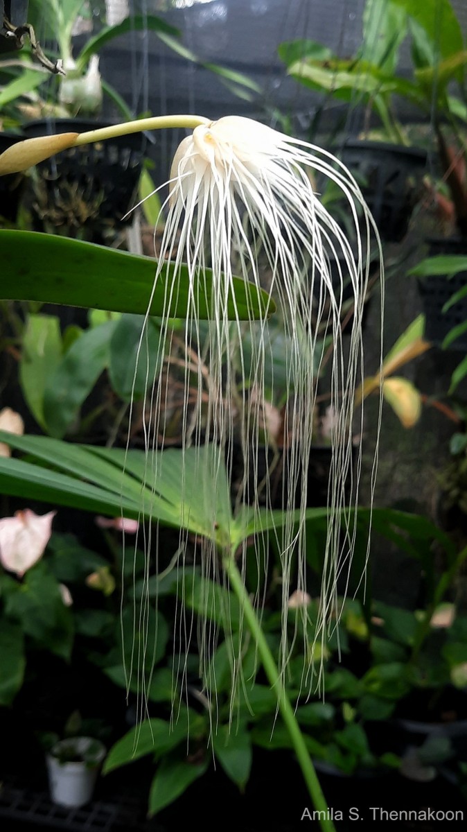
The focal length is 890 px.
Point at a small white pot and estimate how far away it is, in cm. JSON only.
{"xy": [74, 773], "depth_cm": 108.7}
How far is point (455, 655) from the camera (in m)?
1.071
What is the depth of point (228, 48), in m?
1.154
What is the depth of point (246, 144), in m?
0.555
